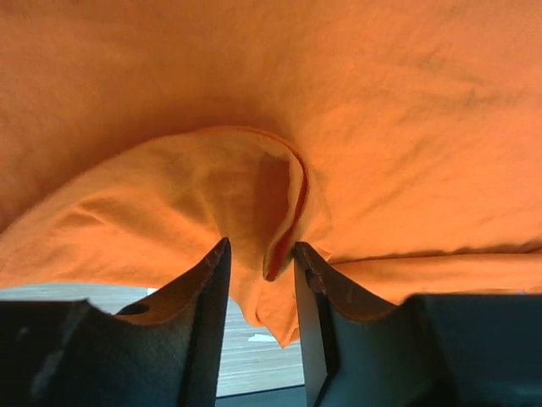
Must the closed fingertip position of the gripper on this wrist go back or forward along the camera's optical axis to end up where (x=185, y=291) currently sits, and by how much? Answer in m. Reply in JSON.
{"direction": "back", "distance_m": 0.061}

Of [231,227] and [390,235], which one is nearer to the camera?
[231,227]

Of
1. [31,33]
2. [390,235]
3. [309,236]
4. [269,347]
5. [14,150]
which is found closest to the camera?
[31,33]

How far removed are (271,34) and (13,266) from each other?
0.145 metres

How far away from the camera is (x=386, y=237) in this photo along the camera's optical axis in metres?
0.219

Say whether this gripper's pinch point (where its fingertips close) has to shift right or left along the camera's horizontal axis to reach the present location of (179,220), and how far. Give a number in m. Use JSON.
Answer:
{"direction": "left", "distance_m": 0.040}

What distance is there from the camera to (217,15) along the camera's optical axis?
106 mm

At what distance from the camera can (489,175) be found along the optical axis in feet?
0.642

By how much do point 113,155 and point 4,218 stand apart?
0.059 metres

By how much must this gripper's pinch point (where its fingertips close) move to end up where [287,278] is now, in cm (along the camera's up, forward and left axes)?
(-2.2, 3.6, -1.2)

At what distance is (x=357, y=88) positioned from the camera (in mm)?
136

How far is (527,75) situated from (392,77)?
2.73 inches

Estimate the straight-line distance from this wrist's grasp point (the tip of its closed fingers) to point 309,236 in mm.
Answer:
40

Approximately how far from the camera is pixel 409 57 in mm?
131

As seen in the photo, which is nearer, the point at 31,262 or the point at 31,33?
the point at 31,33

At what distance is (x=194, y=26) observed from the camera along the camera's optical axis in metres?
0.106

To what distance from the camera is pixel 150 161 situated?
0.424 ft

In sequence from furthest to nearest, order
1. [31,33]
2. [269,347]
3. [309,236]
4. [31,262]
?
[269,347] → [309,236] → [31,262] → [31,33]

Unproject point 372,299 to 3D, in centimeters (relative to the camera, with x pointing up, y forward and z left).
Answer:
(-2.3, 8.1, -2.5)

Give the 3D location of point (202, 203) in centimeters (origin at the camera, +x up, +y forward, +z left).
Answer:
(0.1, 15.1, 3.1)

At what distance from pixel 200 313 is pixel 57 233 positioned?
3.83 inches

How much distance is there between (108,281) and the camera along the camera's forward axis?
174 mm

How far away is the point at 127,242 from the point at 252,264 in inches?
2.43

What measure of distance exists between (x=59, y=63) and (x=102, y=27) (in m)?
0.019

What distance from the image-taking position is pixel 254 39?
0.113 m

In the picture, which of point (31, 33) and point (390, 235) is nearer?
point (31, 33)

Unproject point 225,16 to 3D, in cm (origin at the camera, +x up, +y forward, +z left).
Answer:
(6.1, 10.7, 1.5)
